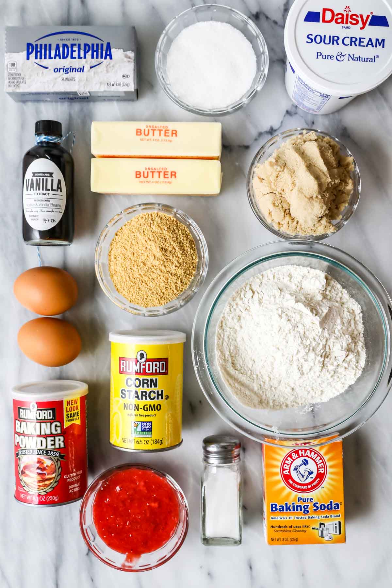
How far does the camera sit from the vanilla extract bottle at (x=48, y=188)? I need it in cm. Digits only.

56.3

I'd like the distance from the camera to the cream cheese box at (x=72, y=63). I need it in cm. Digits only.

57.7

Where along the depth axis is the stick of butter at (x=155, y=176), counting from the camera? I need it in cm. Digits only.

57.4

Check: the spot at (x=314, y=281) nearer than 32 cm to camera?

No.

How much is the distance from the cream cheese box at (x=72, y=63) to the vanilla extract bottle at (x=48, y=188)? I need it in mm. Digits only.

122

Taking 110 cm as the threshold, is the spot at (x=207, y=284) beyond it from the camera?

No.

